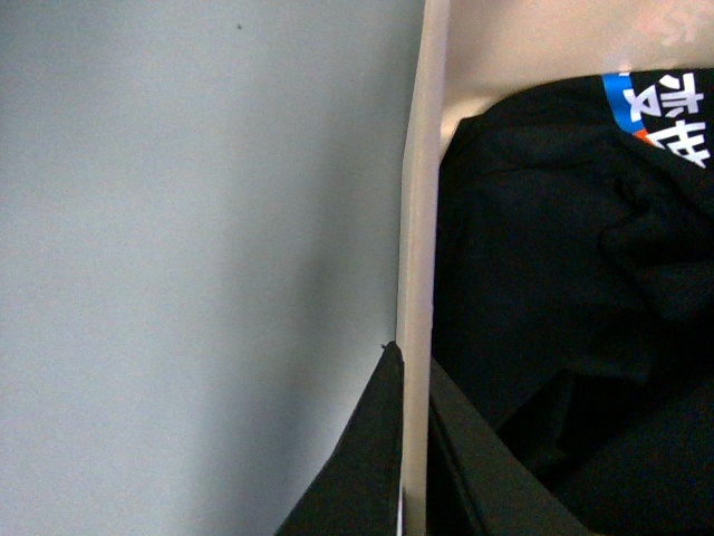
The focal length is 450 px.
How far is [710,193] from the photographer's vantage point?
0.217 m

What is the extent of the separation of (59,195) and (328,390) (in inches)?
8.51

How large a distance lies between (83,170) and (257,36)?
142mm

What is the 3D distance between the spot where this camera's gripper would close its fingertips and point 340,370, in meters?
0.179

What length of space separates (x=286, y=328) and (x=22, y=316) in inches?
6.93

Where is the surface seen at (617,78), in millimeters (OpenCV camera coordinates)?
(136, -102, 229)

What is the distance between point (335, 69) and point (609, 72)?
0.155m

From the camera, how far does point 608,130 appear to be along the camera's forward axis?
219 mm

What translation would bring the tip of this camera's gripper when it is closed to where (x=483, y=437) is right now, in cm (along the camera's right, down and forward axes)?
(1.0, 0.8, -3.1)

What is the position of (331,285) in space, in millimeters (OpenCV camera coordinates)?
(-15, 7, 276)

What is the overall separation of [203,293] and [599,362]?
229mm

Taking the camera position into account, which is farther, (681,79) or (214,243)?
(214,243)

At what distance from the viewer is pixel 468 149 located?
233 millimetres

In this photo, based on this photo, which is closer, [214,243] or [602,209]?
[602,209]

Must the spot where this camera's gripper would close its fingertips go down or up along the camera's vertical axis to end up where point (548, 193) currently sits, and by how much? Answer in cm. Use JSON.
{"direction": "up", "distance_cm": 5.9}

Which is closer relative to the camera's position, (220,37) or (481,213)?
(481,213)

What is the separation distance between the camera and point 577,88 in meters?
0.235

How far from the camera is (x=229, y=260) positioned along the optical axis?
0.921 ft

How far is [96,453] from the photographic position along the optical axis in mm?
285

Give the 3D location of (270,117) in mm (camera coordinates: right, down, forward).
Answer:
(-54, -99, 280)

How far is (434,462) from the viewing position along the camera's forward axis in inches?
2.86

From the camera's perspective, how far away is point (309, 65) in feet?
0.914

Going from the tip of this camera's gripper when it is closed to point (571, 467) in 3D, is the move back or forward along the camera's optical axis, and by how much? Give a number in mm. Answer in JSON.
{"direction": "forward", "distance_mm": 90}

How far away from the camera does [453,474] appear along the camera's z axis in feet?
0.214

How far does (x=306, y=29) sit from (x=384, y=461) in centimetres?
28.3
